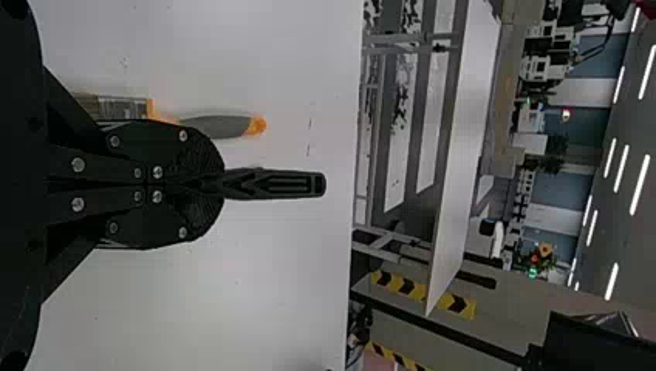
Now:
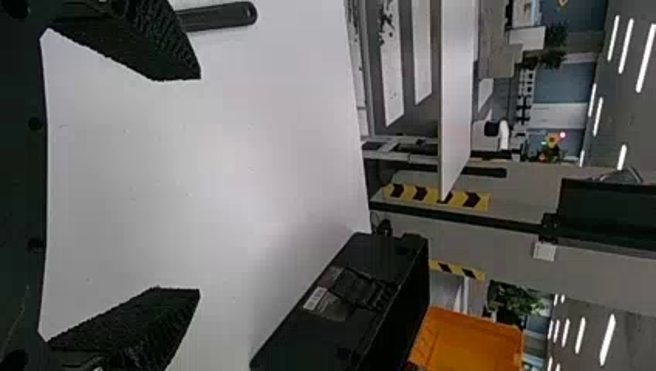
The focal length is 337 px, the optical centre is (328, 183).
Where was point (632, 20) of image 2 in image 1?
[627, 146]
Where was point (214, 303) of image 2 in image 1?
out of view
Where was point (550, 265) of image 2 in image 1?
out of view
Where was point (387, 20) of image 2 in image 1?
[401, 114]
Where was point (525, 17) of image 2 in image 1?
[529, 125]
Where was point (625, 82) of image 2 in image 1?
[620, 202]
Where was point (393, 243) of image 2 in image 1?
out of view
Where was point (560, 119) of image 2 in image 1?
[555, 223]
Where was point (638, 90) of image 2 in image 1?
[631, 213]
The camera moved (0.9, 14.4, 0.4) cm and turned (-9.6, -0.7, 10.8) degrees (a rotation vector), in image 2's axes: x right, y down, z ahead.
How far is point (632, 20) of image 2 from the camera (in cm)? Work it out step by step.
Match in image 1: (627, 146)
Lens distortion: small
With the camera's turn undone = (627, 146) rotated by (9.6, 0.7, -10.8) degrees = (631, 27)
Parallax in y = 27 - 20 = 7 px, too small to triangulate
Estimated depth ≈ 741.8 cm
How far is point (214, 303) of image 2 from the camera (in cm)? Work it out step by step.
Match in image 1: out of view, so can't triangulate
Estimated depth ≈ 39.8 cm
